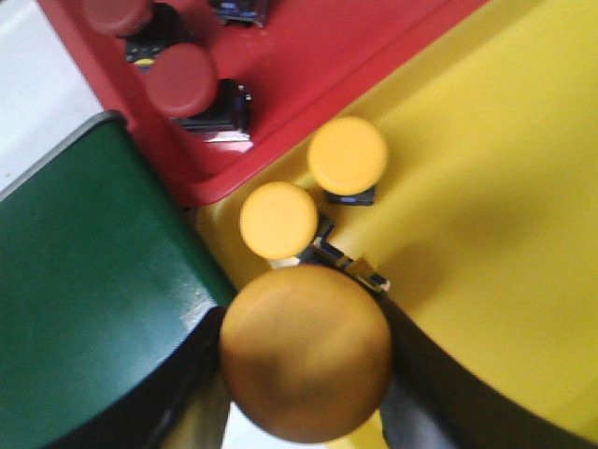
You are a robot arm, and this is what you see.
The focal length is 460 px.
### What's the distance from my viewpoint to the point at (x=315, y=383) in m? Answer in a sentence.
It's roughly 0.092 m from the lens.

### What's the distance from my viewpoint to the point at (x=425, y=19) in m? Answer in a sentence.
It's roughly 0.268 m from the lens.

### What's the distance from my viewpoint to the point at (x=28, y=285) in m? Answer in a sentence.
It's roughly 0.246 m from the lens.

### What's the distance from my viewpoint to the point at (x=70, y=194) in m? Answer in a sentence.
It's roughly 0.245 m from the lens.

### What's the distance from my viewpoint to the point at (x=326, y=220) in m? Answer in a sentence.
It's roughly 0.261 m from the lens.

